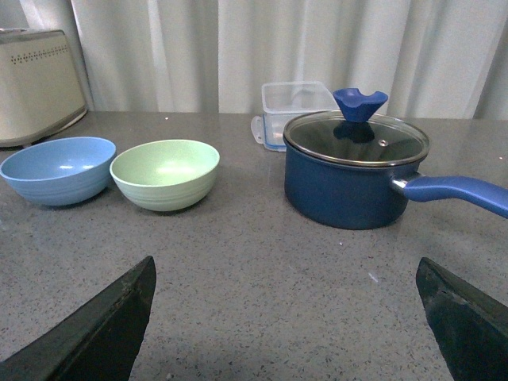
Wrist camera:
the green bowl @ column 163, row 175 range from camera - 45.0 cm
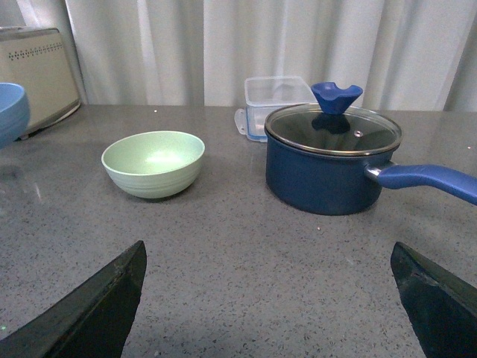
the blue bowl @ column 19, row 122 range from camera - 37.2 cm
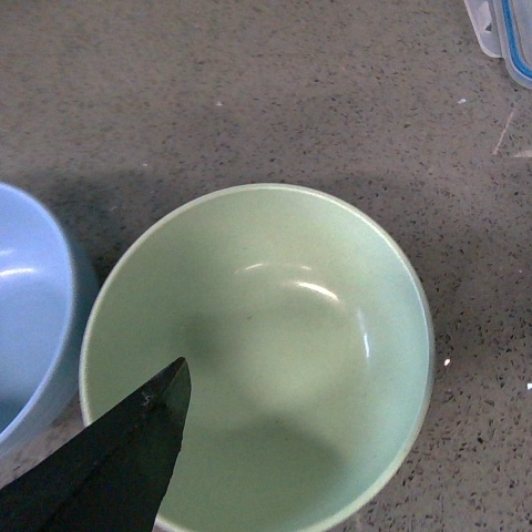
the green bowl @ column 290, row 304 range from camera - 21.3 cm
